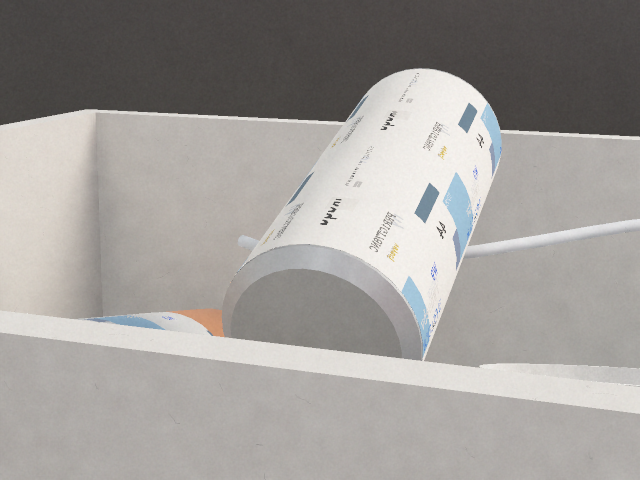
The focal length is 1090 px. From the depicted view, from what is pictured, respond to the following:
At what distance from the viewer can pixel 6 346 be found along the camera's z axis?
17.7cm

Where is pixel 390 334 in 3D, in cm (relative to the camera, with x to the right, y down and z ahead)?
(1.7, 2.3, 26.4)

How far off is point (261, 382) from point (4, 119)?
31.55 inches

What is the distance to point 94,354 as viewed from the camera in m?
0.17

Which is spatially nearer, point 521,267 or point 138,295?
point 521,267

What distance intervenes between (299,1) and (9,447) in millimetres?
824

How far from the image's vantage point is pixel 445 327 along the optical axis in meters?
0.46

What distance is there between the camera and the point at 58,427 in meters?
0.18

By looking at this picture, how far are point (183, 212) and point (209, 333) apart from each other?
0.08 m

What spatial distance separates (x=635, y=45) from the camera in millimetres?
1078

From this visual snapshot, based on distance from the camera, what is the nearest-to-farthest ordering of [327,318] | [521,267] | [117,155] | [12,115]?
[327,318], [521,267], [117,155], [12,115]

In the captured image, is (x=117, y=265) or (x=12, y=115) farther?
(x=12, y=115)

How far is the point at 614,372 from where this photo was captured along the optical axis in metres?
0.38

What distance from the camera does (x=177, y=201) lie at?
487 mm

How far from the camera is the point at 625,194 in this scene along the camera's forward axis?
42.3cm

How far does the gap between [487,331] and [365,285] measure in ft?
0.67

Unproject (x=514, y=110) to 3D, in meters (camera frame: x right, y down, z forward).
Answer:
(0.188, -0.125, 1.054)

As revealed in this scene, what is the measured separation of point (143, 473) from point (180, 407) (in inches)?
0.54

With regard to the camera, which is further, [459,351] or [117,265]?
[117,265]

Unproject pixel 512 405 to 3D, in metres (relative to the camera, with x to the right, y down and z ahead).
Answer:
(0.027, 0.023, 0.151)

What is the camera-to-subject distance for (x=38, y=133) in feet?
1.48

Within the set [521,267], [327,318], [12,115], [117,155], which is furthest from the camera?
[12,115]
